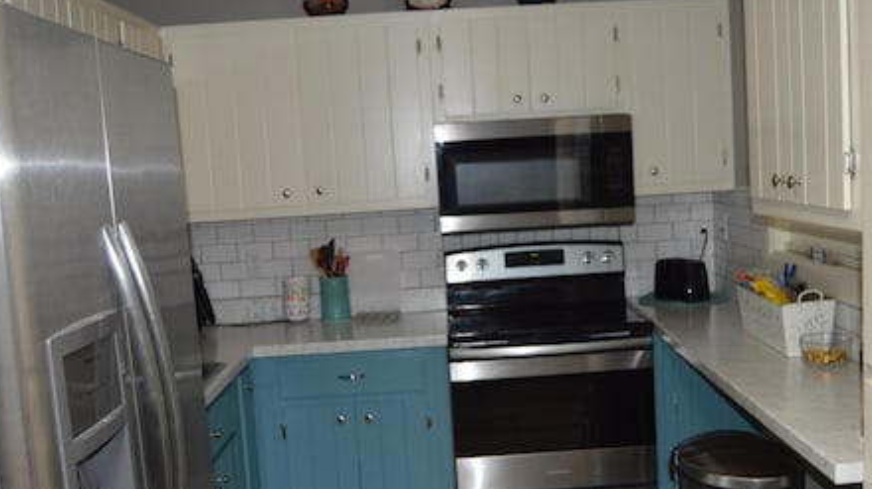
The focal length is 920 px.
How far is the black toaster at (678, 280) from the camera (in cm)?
380.5
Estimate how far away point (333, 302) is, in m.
3.88
